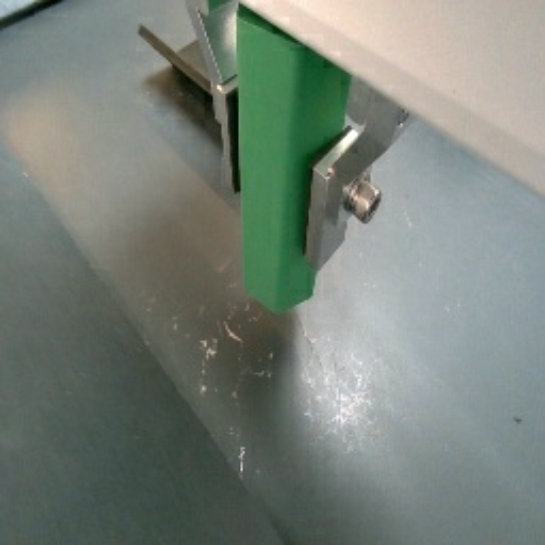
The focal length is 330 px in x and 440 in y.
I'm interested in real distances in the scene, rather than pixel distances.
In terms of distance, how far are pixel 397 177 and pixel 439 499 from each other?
0.167 meters

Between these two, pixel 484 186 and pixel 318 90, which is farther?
pixel 484 186

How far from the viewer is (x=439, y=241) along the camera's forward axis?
22.9 cm

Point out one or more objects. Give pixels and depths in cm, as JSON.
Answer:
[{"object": "grey tray floor", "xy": [126, 405], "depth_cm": 14.7}]

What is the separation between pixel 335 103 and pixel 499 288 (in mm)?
172

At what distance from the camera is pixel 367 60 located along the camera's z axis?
0.072m

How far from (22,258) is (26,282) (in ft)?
0.052

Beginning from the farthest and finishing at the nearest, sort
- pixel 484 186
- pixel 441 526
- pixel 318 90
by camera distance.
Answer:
pixel 484 186 → pixel 441 526 → pixel 318 90

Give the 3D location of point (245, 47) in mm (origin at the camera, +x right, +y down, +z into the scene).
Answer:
(-6, -52, 103)

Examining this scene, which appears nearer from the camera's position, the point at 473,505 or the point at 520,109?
the point at 520,109

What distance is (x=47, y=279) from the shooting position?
0.174 meters

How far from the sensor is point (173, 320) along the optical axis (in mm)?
201

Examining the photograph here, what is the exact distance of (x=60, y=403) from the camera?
132 millimetres

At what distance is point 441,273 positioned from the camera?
218 millimetres

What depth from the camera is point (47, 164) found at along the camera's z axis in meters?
0.254

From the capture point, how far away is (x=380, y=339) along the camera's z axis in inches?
7.78

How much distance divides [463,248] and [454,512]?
12.8 cm

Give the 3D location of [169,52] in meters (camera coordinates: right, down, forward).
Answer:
(-0.076, -0.129, 0.257)
